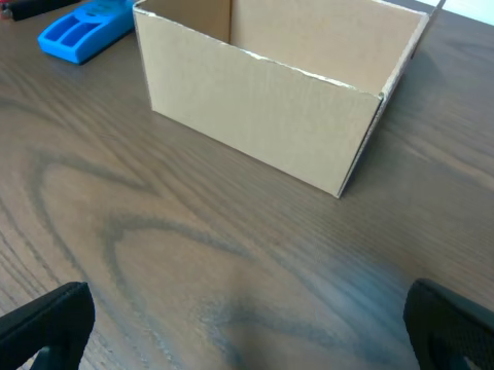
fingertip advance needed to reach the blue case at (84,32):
32.5 cm
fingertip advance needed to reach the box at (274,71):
15.4 cm
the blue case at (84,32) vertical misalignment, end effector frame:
7.1 cm up
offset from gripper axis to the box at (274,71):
1.8 cm to the right and 4.8 cm up
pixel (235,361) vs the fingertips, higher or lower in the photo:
Lower
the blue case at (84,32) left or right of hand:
Left
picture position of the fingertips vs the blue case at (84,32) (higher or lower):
Lower
